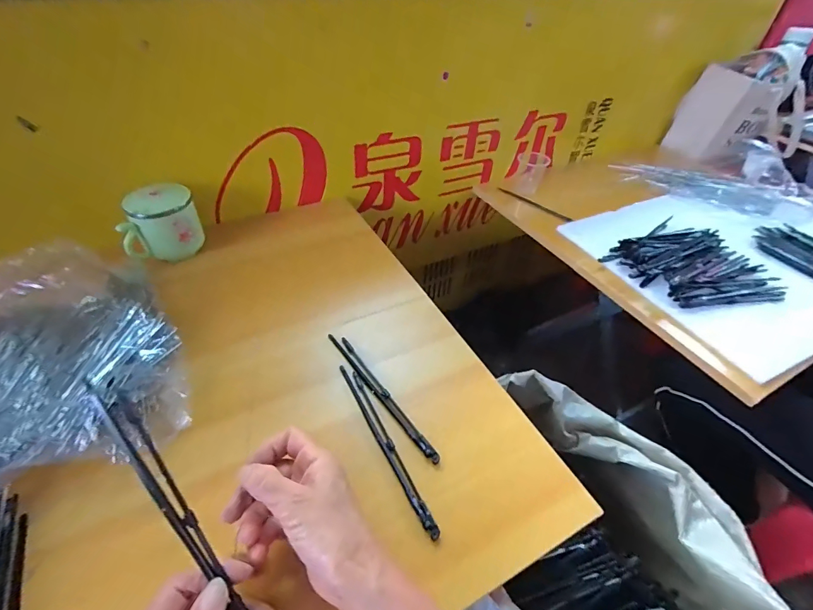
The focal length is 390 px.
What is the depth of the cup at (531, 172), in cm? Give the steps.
Edges: (539, 152), (525, 192)
Actual size ≈ 9.3 cm
Size in pixels = √((539 − 525)² + (192 − 152)²) = 42 px
Depth = focal length × actual size / size in pixels = 390 × 9.3 / 42 = 86.4 cm
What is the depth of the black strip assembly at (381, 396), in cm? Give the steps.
Edges: (332, 335), (436, 465)
Actual size ≈ 17.4 cm
Size in pixels = √((436 − 332)² + (465 − 335)²) = 166 px
Depth = focal length × actual size / size in pixels = 390 × 17.4 / 166 = 40.9 cm
